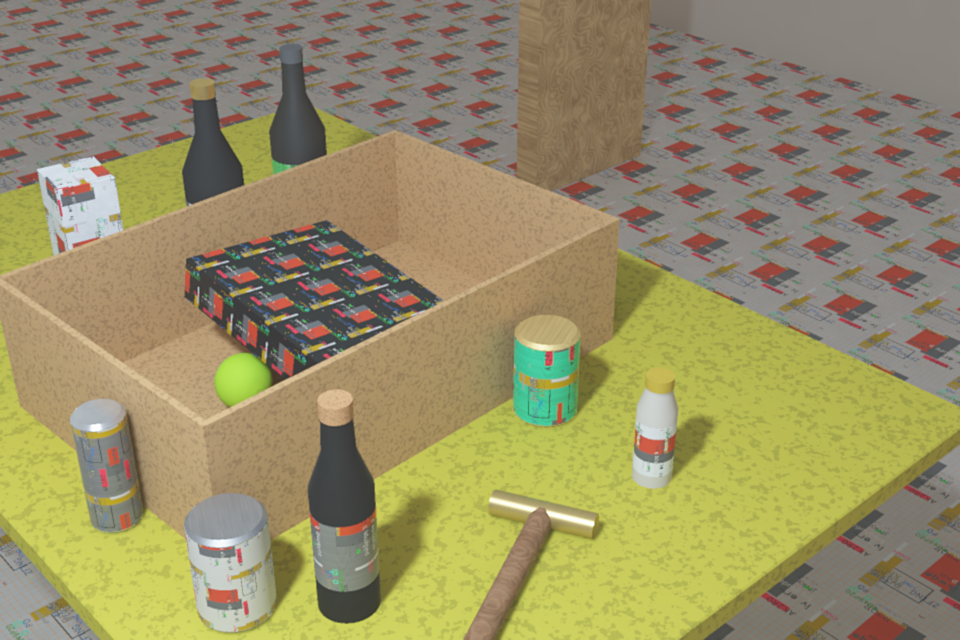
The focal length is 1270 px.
camera range to the hammer at <524, 551>: 1.22 meters
viewer distance to the can at <546, 370>: 1.40 meters
depth to the bottle at <655, 430>: 1.31 meters
